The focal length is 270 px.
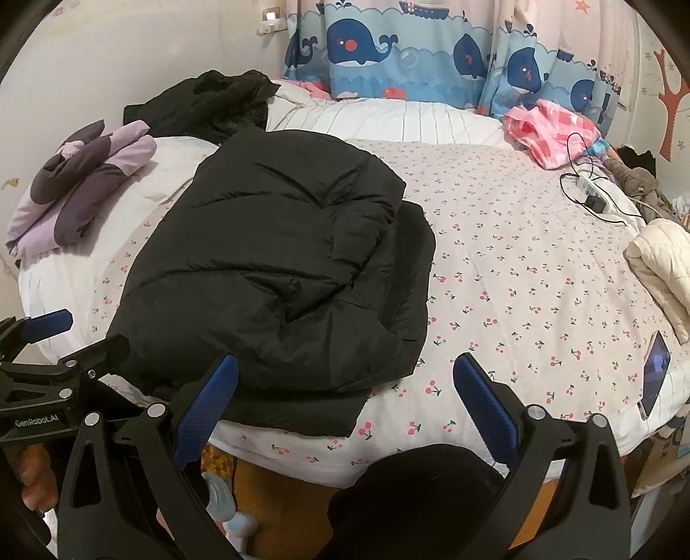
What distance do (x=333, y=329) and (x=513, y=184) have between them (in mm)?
594

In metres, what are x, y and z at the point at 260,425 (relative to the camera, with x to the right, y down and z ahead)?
(-0.075, 0.131, 0.206)

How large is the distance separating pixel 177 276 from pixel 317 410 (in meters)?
0.150

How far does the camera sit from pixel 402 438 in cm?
21.9

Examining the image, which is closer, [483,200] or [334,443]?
[334,443]

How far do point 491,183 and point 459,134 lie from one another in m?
0.310

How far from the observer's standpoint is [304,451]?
0.225m

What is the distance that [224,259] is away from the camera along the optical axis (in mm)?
172

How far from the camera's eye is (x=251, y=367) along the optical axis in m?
0.151

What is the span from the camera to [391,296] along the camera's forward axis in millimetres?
244

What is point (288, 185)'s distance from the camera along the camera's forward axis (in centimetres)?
24.8

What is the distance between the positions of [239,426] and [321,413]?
11.0 cm

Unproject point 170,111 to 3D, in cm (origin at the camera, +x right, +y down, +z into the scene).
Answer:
(-54.6, -53.3, 58.0)

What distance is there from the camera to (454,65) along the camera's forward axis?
0.761 meters

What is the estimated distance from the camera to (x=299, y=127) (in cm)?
78.6

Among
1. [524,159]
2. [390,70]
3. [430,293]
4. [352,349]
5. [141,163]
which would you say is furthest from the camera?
[390,70]

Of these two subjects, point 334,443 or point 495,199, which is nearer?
point 334,443
